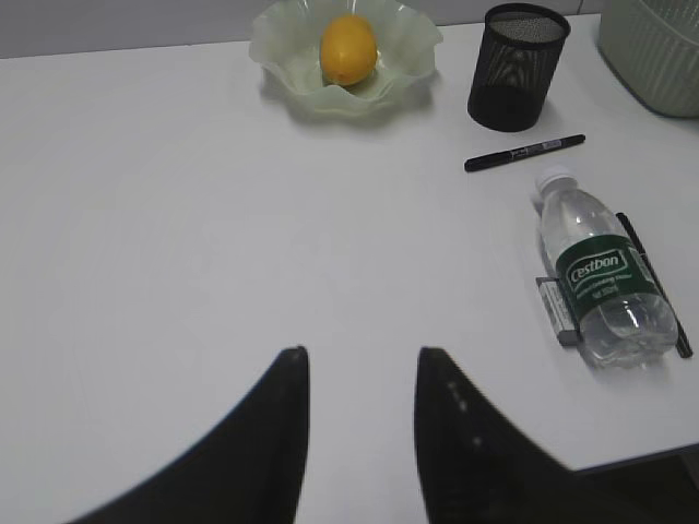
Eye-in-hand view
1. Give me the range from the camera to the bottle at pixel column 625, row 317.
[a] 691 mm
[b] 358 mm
[b]
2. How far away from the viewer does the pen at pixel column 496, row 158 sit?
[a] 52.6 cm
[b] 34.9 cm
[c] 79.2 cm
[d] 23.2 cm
[a]
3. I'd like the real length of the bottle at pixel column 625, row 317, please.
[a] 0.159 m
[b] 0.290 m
[a]
